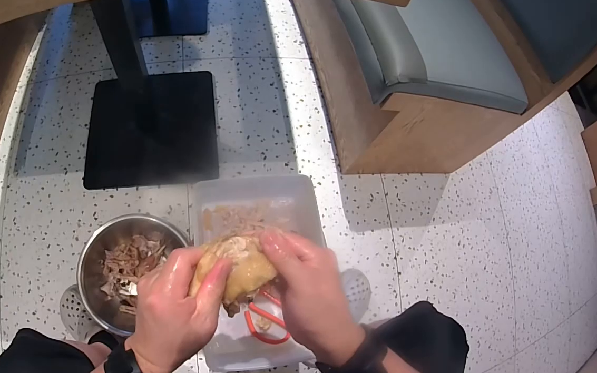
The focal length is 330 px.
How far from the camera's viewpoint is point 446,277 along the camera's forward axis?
94.6cm

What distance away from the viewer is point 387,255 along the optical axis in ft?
3.014

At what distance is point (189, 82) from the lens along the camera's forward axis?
94.5cm

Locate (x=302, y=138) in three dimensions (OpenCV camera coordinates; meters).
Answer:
(0.015, -0.144, 0.974)

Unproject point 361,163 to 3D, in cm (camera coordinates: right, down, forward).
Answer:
(18.1, -6.7, 91.4)

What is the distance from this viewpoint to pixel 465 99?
592 millimetres

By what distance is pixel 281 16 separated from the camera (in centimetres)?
113.8

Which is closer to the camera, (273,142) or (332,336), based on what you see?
(332,336)

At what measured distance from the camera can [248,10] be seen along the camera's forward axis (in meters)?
1.117

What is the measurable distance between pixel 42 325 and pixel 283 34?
1232 millimetres

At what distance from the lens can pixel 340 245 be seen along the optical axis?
896 mm

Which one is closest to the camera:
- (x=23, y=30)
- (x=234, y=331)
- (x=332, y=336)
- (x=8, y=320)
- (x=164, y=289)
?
(x=164, y=289)

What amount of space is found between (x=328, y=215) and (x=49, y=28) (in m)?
1.266

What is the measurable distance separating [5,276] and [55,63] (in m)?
0.769

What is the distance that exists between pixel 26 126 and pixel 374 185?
113.3 cm

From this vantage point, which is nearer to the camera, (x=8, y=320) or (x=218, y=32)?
(x=8, y=320)

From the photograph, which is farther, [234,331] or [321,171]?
[321,171]

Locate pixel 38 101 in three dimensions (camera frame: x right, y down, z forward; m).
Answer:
(-0.838, -0.315, 0.797)

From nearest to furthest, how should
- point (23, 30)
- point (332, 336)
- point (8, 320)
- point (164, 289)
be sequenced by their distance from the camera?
point (164, 289)
point (332, 336)
point (8, 320)
point (23, 30)

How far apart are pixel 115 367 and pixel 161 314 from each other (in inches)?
3.19

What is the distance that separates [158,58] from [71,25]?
45.3 centimetres

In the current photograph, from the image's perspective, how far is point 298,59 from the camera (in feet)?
3.534

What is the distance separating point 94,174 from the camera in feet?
2.512
